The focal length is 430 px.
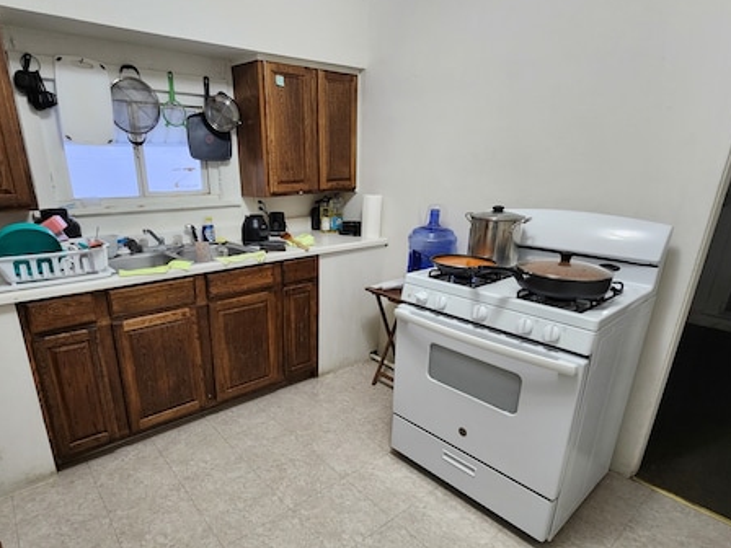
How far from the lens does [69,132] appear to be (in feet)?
7.27

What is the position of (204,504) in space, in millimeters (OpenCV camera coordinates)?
(-722, 1037, 1771)

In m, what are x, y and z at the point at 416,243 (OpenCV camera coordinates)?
(0.31, -0.18, 2.85)

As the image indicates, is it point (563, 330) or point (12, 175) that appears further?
point (12, 175)

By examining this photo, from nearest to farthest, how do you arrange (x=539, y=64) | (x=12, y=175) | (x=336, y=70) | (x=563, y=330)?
(x=563, y=330)
(x=12, y=175)
(x=539, y=64)
(x=336, y=70)

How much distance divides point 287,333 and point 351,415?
2.13ft

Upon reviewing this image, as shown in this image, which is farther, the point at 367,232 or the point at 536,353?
the point at 367,232

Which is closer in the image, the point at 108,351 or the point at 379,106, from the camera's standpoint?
the point at 108,351

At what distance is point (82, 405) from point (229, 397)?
0.81 metres

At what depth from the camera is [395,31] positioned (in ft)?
9.71

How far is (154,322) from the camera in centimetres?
209

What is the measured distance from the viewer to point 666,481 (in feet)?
7.06

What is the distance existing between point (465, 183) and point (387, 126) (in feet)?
2.48

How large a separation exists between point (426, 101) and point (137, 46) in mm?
1722

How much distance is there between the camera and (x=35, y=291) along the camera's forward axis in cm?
167

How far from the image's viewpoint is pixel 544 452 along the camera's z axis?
1.61 metres

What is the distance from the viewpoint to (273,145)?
110 inches

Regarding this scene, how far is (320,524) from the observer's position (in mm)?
1727

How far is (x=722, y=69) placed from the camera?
187 centimetres

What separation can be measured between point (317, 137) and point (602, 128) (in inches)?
65.1

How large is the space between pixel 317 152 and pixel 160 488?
2277 mm

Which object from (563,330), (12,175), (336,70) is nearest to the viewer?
(563,330)

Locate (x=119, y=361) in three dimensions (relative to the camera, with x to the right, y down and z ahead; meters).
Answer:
(-1.23, 0.44, 1.99)
